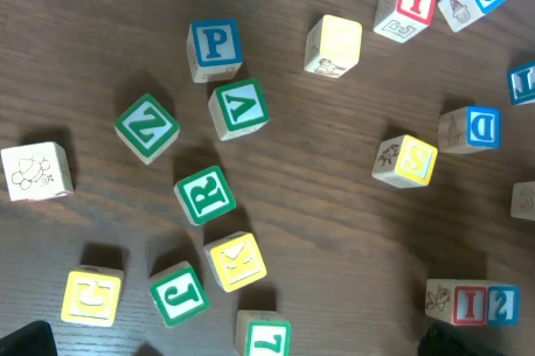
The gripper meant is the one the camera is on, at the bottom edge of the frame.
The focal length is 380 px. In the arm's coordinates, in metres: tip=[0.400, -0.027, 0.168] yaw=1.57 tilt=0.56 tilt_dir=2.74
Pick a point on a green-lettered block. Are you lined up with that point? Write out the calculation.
Green-lettered block: at (179, 297)
Going straight down, the gripper lands at: (178, 275)
Error right in the picture: about 0.001 m
Error up in the picture: about -0.013 m
Picture right, in the arm's axes = (cos(yaw), sin(yaw)) = (cos(1.57), sin(1.57)) = (0.001, 1.000)
Picture up, in the arm's axes = (-sin(yaw), cos(yaw)) = (-1.000, 0.001)
Move = error right * picture right + error up * picture up = 0.001 * (0.001, 1.000) + (-0.013) * (-1.000, 0.001) = (0.013, 0.001) m
New position = tip + move = (0.400, -0.027) + (0.013, 0.001) = (0.413, -0.026) m
Length of the move = sqrt(0.013^2 + 0.001^2) = 0.013 m
Lined up (within 0.02 m)? 0.013 < 0.02, so yes
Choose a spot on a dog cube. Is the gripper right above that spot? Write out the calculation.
Dog cube: at (213, 42)
Going straight down, the gripper lands at: (178, 275)
Error right in the picture: about 0.019 m
Error up in the picture: about 0.149 m
Picture right, in the arm's axes = (cos(yaw), sin(yaw)) = (cos(1.57), sin(1.57)) = (0.001, 1.000)
Picture up, in the arm's axes = (-sin(yaw), cos(yaw)) = (-1.000, 0.001)
Move = error right * picture right + error up * picture up = 0.019 * (0.001, 1.000) + 0.149 * (-1.000, 0.001) = (-0.149, 0.019) m
New position = tip + move = (0.400, -0.027) + (-0.149, 0.019) = (0.251, -0.008) m
Length of the move = sqrt((-0.149)^2 + 0.019^2) = 0.150 m
Lined up (within 0.02 m)? 0.150 >= 0.02, so no
